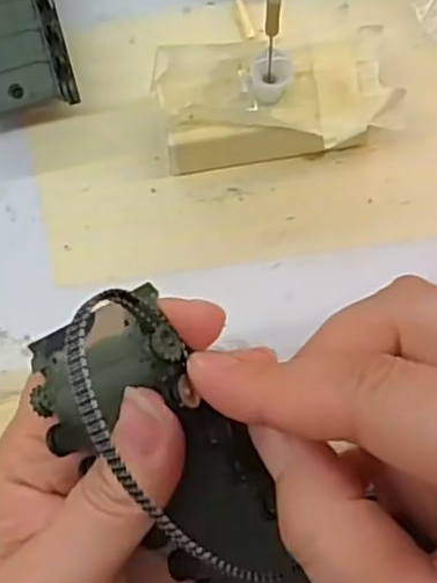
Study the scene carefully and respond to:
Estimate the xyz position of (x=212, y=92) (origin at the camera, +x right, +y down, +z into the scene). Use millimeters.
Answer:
(-2, -71, 259)

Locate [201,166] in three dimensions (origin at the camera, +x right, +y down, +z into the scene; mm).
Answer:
(-7, -48, 280)

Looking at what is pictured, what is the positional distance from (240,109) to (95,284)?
8.6 cm

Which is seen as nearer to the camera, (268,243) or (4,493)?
(4,493)

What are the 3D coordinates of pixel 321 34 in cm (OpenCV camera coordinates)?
(3.7, -9.3, 26.4)

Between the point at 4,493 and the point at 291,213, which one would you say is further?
the point at 291,213

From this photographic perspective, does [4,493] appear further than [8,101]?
No

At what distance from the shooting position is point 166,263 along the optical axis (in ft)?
0.932

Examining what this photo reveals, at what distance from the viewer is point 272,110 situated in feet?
0.851

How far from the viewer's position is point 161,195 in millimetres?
289

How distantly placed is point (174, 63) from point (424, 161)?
106 mm

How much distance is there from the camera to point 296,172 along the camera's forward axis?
0.289 m

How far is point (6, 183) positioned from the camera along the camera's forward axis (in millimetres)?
291

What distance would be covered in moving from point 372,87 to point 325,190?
0.045 meters

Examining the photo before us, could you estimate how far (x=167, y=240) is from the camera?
28.6cm

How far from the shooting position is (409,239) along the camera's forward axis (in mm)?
285

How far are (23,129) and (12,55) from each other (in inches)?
1.23

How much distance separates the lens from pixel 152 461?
0.168 meters

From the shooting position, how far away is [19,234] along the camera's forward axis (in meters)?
0.287

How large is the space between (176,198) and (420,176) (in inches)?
3.77

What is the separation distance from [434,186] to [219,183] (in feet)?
0.274
